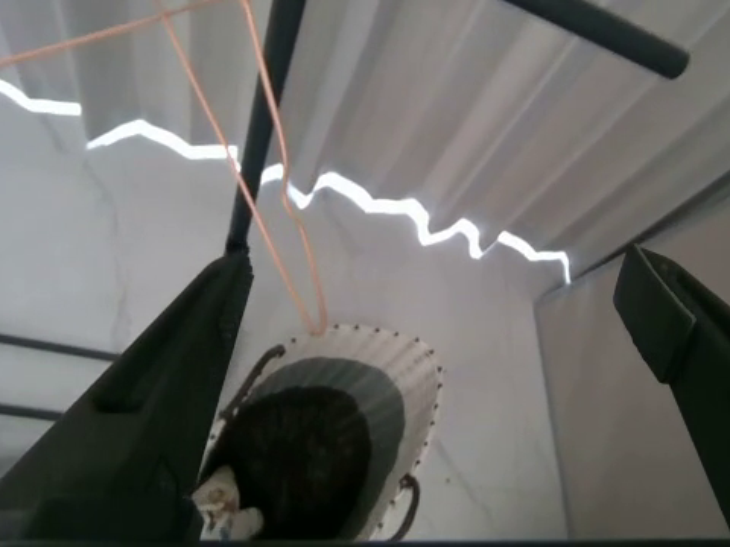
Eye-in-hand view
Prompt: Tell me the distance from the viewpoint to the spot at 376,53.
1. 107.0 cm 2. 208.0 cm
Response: 1

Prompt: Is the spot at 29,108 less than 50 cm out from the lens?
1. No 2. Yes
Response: 1

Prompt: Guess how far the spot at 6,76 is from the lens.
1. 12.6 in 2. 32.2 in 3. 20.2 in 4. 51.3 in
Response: 4

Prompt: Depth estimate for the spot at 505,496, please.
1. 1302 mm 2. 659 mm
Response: 1

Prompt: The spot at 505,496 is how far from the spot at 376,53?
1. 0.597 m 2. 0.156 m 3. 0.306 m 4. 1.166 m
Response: 4

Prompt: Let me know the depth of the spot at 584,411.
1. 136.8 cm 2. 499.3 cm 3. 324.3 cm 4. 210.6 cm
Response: 1

